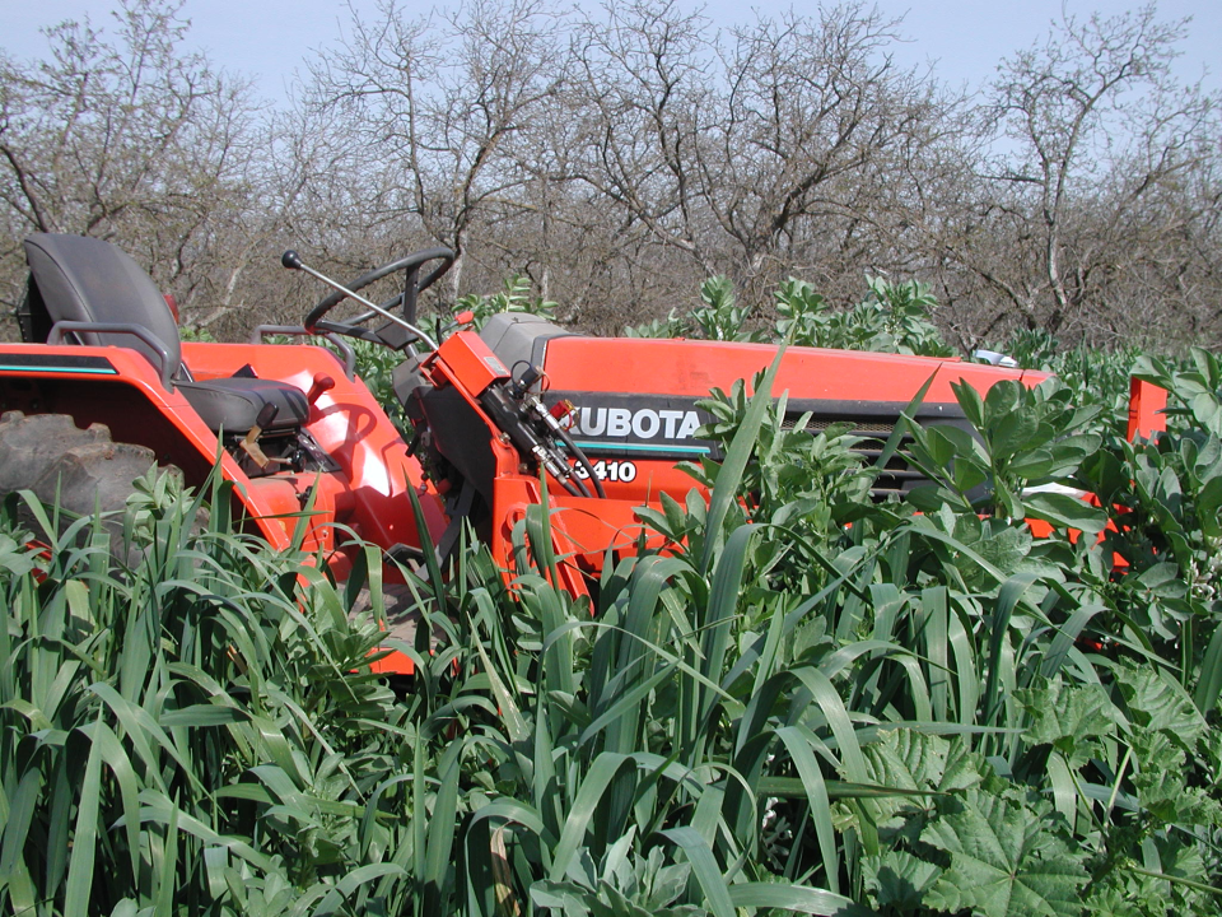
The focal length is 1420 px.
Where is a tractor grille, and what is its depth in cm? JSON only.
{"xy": [876, 436], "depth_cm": 315.7}
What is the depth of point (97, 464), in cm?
312.6
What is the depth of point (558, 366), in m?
3.24
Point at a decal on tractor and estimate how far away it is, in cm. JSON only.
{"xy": [635, 424], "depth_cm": 317.5}
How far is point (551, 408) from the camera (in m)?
3.20
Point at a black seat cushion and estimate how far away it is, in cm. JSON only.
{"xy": [99, 291], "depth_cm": 351.4}
